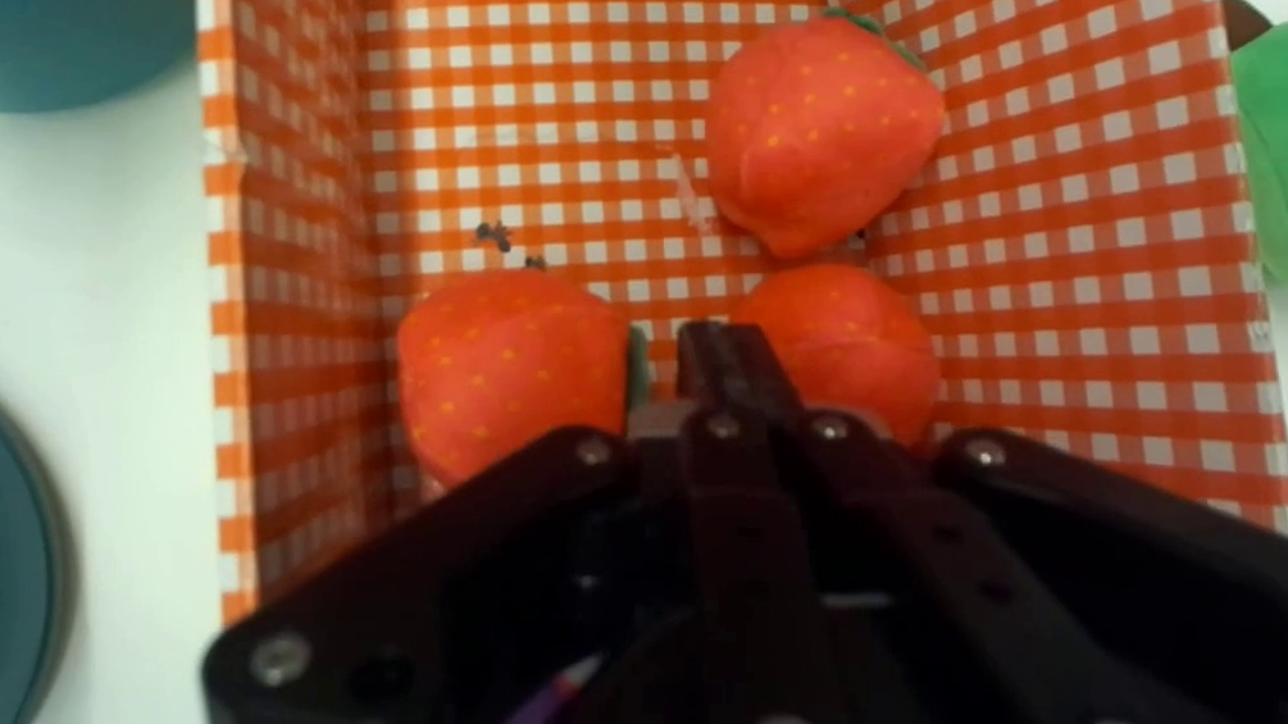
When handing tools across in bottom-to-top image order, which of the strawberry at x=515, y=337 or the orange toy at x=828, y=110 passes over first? the strawberry
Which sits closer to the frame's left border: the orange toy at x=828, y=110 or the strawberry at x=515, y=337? the strawberry
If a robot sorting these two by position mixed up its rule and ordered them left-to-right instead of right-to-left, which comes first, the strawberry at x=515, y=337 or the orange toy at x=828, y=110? the strawberry
